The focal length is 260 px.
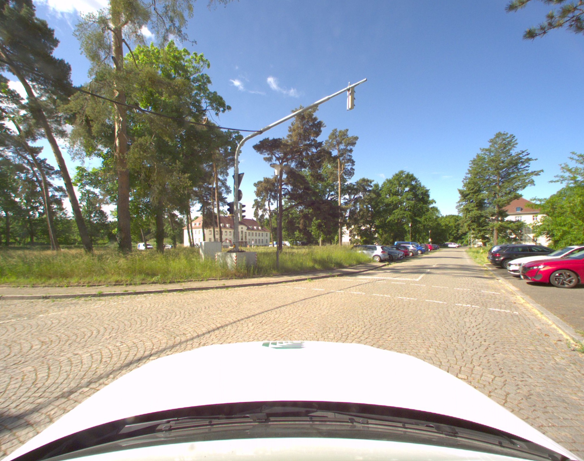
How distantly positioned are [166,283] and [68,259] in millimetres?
4358

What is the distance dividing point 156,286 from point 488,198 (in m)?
84.9

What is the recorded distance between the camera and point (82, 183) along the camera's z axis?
785 inches

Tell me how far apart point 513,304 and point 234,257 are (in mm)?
9587

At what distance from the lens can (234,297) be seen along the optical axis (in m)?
7.37

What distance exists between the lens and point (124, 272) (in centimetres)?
993

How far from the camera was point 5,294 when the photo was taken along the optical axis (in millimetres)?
7566

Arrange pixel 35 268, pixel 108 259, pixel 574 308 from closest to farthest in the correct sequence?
pixel 574 308 → pixel 35 268 → pixel 108 259

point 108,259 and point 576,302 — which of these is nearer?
point 576,302

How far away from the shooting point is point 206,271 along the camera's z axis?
11187mm

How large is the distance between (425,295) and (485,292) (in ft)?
8.12

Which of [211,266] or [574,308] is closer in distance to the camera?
[574,308]

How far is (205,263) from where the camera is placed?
456 inches

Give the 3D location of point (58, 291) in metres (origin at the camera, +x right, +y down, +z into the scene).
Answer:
(-7.62, 1.97, 8.07)

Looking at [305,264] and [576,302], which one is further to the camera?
[305,264]

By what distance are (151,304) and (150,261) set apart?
4600 mm

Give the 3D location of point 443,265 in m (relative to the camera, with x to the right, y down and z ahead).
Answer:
(10.30, 2.41, 18.34)

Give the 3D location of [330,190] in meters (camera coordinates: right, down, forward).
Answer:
(10.21, -10.66, 71.44)

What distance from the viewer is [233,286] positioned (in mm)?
9763

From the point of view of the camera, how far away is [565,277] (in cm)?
924

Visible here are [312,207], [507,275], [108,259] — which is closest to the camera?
[108,259]

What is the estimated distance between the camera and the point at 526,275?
10267mm

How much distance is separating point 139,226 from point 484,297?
77.0 feet
